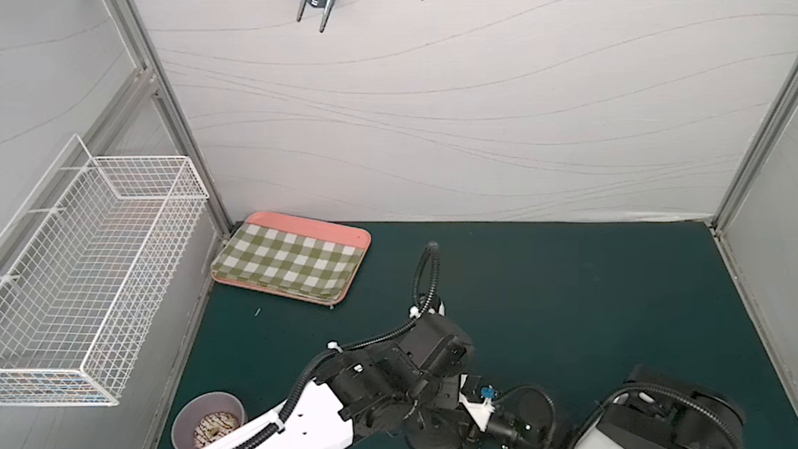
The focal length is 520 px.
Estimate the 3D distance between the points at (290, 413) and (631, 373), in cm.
37.1
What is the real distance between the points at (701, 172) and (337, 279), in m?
0.843
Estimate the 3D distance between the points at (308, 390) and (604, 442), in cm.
32.0
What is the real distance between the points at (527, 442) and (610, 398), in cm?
18.2
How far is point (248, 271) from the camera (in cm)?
113.7
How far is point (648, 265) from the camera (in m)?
1.178
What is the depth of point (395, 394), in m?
0.529
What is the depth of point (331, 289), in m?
1.099
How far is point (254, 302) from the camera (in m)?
1.096
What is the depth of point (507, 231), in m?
1.233
